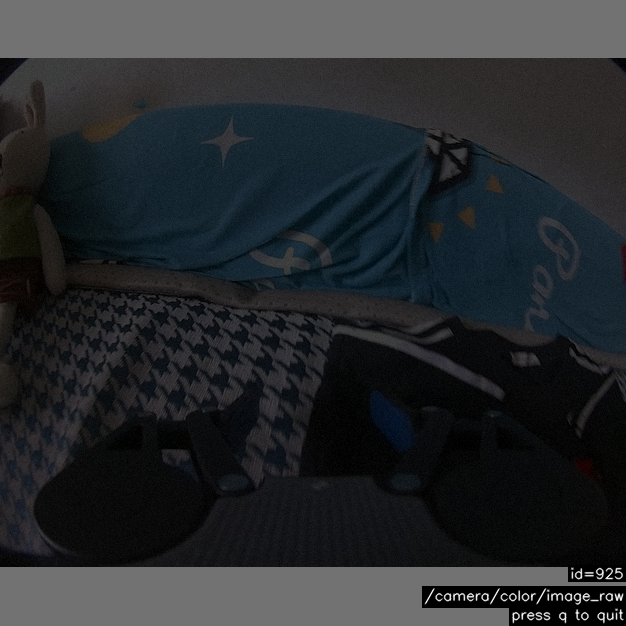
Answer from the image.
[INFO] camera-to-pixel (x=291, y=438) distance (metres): 0.166
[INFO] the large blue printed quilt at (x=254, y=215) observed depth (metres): 0.241
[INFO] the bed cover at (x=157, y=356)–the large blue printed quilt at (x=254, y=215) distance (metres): 0.145
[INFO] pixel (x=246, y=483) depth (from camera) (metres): 0.059
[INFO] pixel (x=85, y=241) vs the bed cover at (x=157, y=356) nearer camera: bed cover at (x=157, y=356)
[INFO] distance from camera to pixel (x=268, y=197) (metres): 0.235
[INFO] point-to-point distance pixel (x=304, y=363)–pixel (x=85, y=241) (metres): 0.299
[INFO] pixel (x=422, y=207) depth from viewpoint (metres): 0.228
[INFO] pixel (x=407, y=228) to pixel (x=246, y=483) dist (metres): 0.236
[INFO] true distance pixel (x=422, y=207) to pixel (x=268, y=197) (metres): 0.135
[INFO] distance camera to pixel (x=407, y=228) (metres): 0.237
